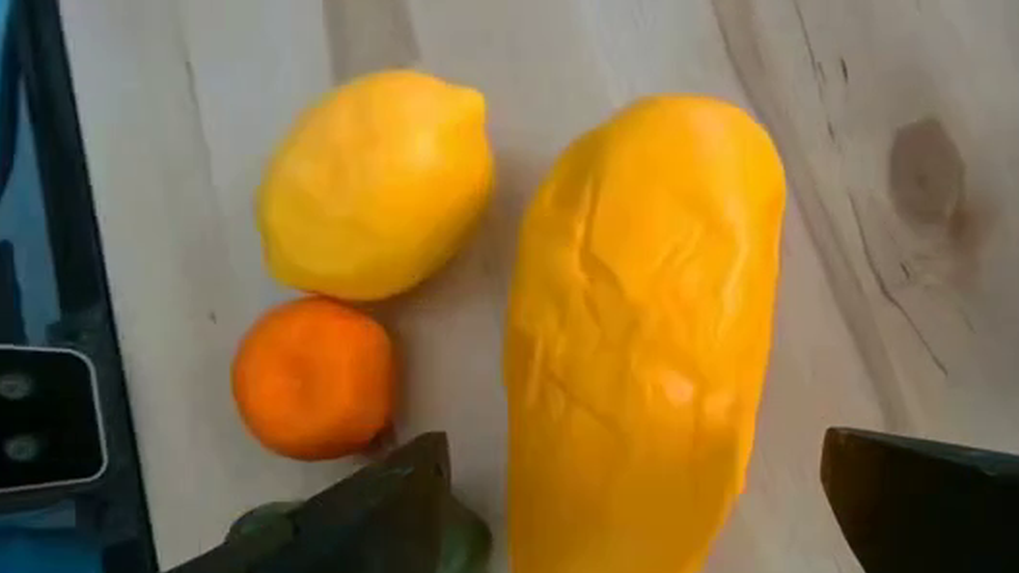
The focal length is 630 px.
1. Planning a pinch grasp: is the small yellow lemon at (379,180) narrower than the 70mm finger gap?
Yep.
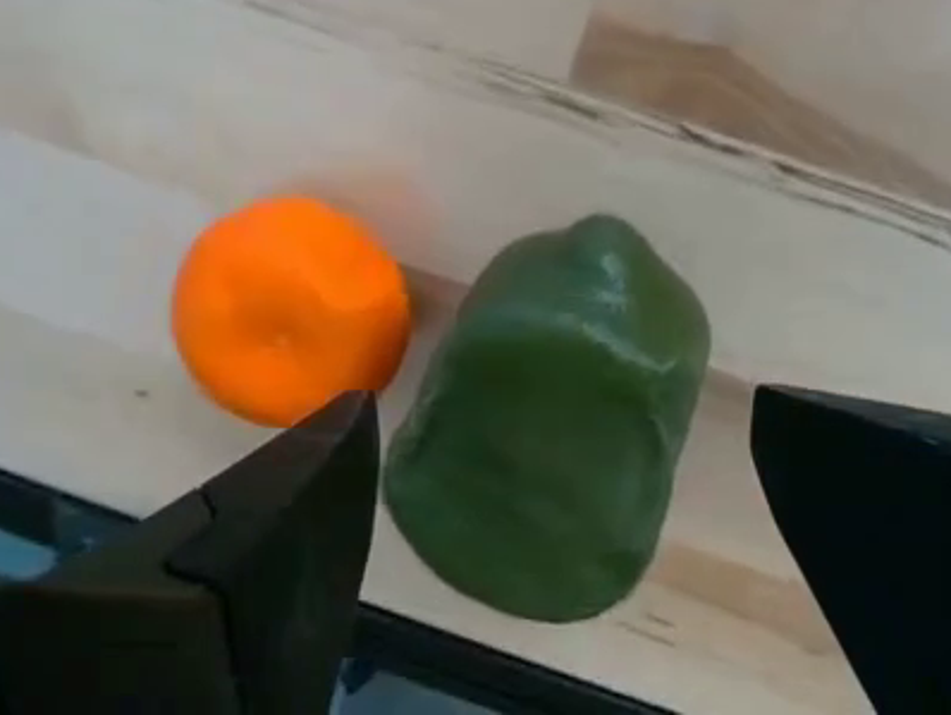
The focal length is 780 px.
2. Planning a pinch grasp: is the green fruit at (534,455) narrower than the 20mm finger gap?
Nope.
